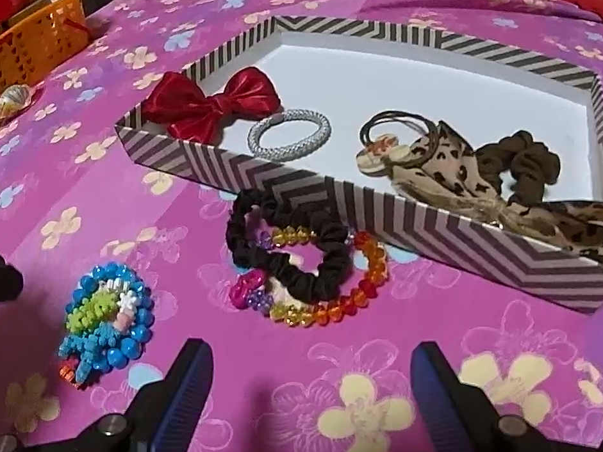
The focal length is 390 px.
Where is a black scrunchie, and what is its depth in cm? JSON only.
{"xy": [309, 289], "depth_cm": 17.7}
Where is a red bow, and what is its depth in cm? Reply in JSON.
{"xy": [177, 104], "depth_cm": 27.6}
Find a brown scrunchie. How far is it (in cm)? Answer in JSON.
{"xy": [534, 167], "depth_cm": 18.6}
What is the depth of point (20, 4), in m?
0.452
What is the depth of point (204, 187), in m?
0.249
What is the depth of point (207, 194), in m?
0.244
